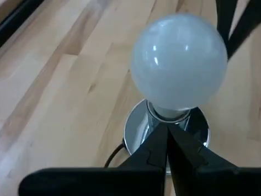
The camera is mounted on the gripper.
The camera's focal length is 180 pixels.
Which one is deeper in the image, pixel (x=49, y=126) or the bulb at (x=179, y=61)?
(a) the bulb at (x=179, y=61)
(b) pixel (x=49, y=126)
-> b
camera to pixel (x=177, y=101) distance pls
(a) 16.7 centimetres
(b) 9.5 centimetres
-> b
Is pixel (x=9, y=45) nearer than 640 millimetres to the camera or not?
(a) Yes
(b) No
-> a
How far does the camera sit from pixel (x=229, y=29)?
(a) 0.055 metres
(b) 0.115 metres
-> b
